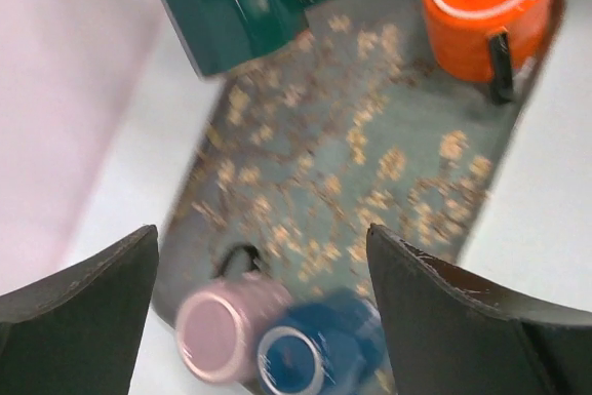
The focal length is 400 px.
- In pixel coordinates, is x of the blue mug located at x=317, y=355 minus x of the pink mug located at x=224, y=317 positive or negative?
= positive
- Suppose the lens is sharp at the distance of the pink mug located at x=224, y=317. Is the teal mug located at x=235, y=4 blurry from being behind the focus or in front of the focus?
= in front of the focus
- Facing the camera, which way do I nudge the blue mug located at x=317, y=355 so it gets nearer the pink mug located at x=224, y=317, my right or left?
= right
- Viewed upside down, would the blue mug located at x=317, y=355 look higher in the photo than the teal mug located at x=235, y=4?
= yes
